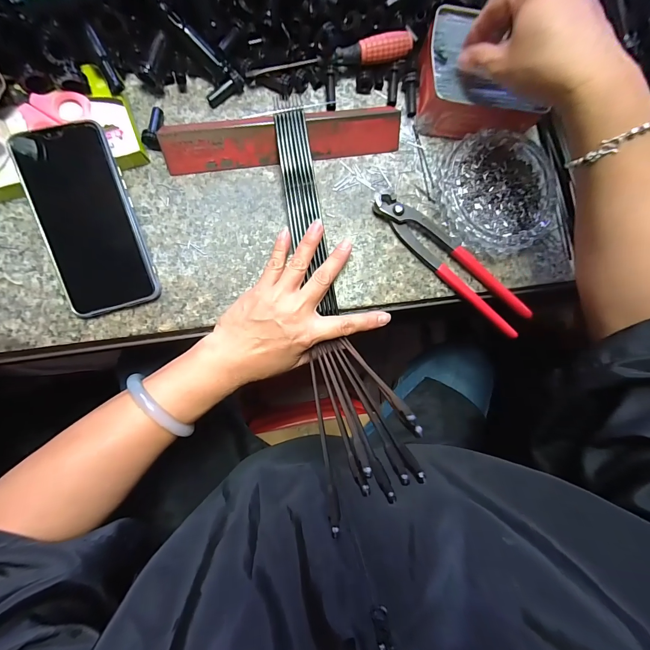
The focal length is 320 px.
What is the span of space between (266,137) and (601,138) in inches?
10.41

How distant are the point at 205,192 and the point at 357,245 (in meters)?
0.158

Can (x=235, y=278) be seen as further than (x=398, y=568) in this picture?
Yes

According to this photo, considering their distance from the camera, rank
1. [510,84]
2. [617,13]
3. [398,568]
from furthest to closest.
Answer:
[617,13], [510,84], [398,568]

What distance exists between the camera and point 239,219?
0.316m

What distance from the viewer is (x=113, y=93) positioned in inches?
11.48

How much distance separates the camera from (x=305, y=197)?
306 millimetres

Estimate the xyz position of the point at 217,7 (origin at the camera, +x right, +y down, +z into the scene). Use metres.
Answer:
(-0.099, -0.292, 0.293)

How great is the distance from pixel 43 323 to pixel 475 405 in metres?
0.553

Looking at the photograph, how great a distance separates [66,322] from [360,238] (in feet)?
0.936

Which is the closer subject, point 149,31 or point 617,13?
point 149,31

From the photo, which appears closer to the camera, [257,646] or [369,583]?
[257,646]

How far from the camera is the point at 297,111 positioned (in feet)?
0.961

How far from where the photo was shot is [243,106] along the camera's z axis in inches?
12.84

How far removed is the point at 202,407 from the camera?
271 millimetres

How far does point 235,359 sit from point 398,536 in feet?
0.602

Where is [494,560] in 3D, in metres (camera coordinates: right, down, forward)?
(0.103, 0.143, 0.194)

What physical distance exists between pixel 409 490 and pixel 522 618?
10.4cm

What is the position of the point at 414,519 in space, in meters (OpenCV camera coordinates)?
(0.066, 0.144, 0.237)

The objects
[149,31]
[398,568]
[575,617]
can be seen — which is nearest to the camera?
[575,617]

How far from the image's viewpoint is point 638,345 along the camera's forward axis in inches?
8.47

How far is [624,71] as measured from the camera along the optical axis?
0.205 metres

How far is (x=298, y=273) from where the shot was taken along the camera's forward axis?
0.952 ft
